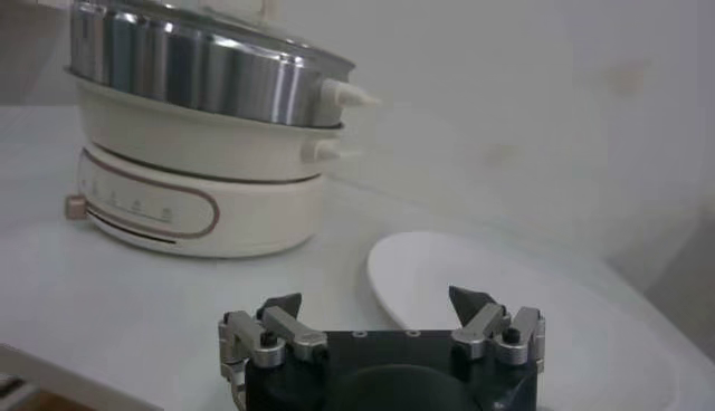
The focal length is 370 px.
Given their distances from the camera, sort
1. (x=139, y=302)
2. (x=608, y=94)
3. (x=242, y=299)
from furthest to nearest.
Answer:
1. (x=608, y=94)
2. (x=242, y=299)
3. (x=139, y=302)

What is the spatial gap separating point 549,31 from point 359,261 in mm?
536

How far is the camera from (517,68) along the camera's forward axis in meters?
0.665

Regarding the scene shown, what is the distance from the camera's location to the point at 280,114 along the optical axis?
1.132 ft

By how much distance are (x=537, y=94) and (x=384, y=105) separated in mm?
283

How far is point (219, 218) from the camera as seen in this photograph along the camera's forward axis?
14.00 inches

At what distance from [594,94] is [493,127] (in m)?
0.180

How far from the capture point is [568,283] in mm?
506

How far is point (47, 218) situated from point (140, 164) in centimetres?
14.6

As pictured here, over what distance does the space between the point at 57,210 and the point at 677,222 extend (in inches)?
38.22

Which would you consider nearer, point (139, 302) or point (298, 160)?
point (139, 302)

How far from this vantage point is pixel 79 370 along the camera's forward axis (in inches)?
9.09

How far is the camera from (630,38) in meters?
0.620

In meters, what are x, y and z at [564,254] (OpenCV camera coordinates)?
(0.385, 0.079, 0.689)

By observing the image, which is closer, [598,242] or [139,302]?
[139,302]

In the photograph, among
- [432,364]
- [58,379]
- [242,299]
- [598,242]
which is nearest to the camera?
[432,364]

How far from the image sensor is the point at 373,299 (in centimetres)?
38.5

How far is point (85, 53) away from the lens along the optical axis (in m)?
0.313

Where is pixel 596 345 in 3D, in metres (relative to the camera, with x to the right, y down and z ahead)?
(0.252, 0.143, 0.390)

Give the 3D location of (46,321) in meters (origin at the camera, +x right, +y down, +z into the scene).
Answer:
(-0.225, 0.078, 0.261)

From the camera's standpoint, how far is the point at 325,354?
0.490 ft

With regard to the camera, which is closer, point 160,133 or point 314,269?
point 160,133

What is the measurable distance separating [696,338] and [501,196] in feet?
1.569
